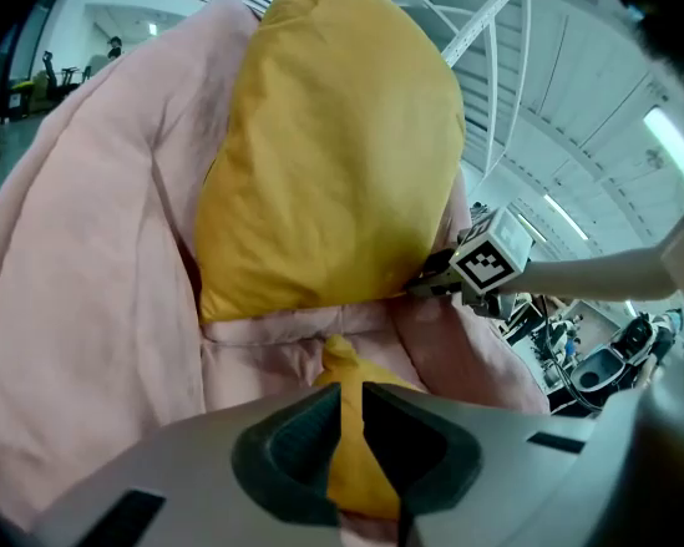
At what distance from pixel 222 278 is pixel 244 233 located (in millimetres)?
49

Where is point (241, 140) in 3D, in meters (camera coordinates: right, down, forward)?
(-0.082, -0.109, 0.128)

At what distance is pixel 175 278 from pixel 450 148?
345mm

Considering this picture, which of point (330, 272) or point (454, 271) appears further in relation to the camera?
point (454, 271)

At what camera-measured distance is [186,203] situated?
0.15 metres

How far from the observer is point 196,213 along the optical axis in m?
0.16

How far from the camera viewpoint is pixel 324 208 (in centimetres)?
17.7

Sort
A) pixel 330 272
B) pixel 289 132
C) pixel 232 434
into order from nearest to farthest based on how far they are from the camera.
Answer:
pixel 232 434, pixel 289 132, pixel 330 272

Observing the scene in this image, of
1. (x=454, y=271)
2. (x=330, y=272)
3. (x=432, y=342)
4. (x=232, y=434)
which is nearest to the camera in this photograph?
(x=232, y=434)

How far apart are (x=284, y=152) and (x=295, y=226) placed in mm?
64

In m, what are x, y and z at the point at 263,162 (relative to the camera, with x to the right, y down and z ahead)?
(-0.063, -0.090, 0.138)

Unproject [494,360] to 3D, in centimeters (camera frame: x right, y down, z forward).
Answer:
(26.4, 14.7, 24.9)

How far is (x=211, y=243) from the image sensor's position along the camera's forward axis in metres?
0.16

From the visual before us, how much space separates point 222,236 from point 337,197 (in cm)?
11.2

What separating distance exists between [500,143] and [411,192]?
2.48m

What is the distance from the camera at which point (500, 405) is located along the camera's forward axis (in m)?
0.21

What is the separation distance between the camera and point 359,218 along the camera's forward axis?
0.20 m

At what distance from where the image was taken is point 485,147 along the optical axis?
115.5cm

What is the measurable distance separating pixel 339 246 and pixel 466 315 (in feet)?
0.92

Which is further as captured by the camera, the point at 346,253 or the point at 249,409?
the point at 346,253

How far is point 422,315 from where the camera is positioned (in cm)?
34.9

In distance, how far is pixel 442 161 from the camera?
0.22 m

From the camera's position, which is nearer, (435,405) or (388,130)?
(435,405)
